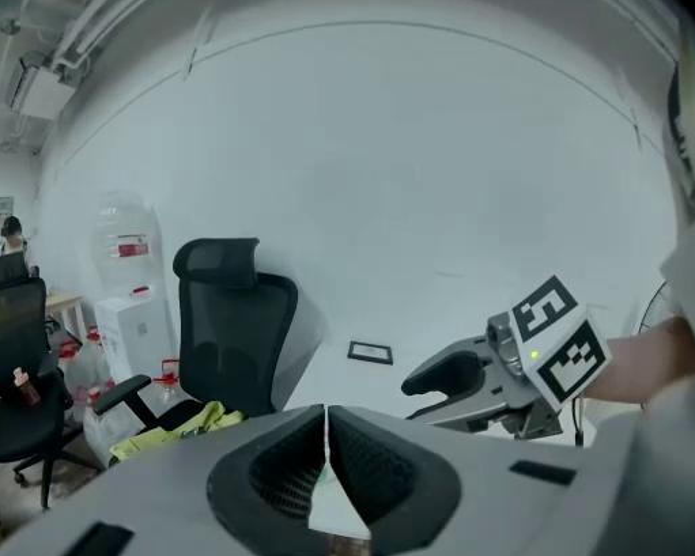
Looking at this photo, what's the depth of the surface at <314, 394>? (Unit: centimetres) Leave out the unit.

45.9

Need depth of the surface at <191, 418> from the camera. (Unit: centimetres) Leave out the unit.

57.1

What's the z-distance of the surface at <373, 152> from the camera? (Unit: centimetres) Leave out the unit.

67.6

